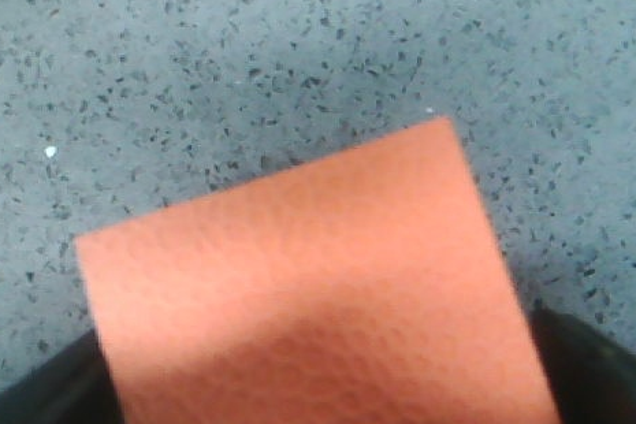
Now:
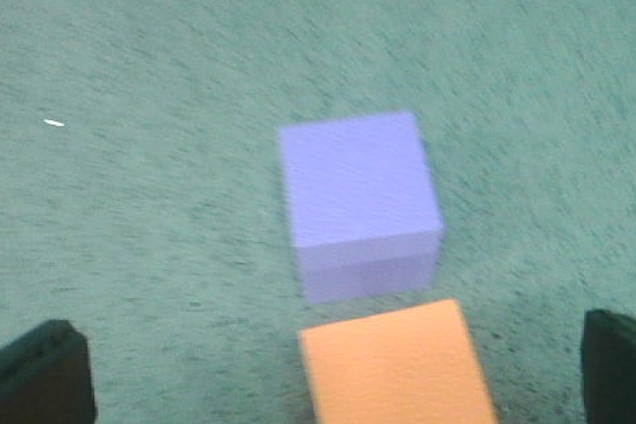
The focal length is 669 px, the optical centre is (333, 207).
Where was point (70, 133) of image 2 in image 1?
out of view
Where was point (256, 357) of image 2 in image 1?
out of view
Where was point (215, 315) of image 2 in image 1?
out of view
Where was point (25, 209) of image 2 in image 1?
out of view
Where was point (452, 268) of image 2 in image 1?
out of view
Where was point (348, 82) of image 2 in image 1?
out of view
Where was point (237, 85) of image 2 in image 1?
out of view
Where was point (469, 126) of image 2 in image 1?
out of view
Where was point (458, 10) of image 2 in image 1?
out of view
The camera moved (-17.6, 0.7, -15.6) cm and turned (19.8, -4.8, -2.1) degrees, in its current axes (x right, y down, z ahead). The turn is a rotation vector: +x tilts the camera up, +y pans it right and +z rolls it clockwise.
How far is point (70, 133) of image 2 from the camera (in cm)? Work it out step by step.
Same point in image 1: out of view, so can't triangulate
Depth by eye ~ 38.1 cm
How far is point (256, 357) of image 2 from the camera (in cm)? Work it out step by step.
Same point in image 1: out of view, so can't triangulate
Depth by eye ~ 31.0 cm
